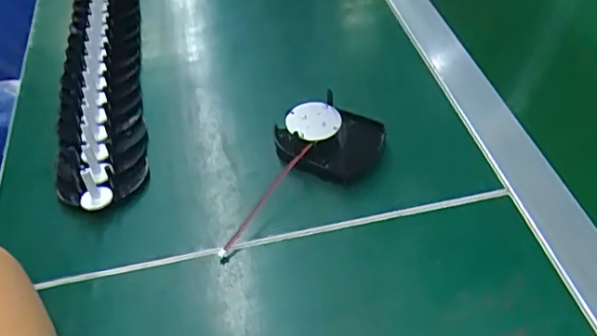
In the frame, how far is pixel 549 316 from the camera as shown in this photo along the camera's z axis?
0.30 meters

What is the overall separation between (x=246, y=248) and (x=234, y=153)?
7.8cm

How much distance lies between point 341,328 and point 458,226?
0.10m

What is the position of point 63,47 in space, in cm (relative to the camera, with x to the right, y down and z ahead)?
(-18.8, -9.6, 42.9)

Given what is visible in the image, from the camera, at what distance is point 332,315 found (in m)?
0.30

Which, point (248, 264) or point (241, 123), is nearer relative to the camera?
point (248, 264)

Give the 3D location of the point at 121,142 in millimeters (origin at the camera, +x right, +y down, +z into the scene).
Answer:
(-124, -18, 376)

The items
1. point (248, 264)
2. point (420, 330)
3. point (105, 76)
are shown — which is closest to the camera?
point (420, 330)

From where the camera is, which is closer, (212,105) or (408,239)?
(408,239)

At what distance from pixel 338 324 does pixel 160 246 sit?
0.12 m

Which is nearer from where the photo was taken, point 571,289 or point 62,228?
point 571,289

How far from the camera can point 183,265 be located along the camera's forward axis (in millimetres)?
323

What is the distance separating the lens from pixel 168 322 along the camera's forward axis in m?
0.30

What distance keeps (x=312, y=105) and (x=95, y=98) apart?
0.509 ft

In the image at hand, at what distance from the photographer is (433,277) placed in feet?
1.03

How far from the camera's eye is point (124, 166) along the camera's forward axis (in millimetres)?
370

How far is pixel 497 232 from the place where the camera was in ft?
1.10

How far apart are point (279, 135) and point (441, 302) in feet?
0.52

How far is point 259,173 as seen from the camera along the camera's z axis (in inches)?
14.52

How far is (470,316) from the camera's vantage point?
29.9 cm

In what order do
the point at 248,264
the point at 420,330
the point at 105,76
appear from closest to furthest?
the point at 420,330 → the point at 248,264 → the point at 105,76

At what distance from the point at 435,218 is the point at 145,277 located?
18.4cm

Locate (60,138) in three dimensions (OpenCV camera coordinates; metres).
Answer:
(-0.167, -0.021, 0.376)
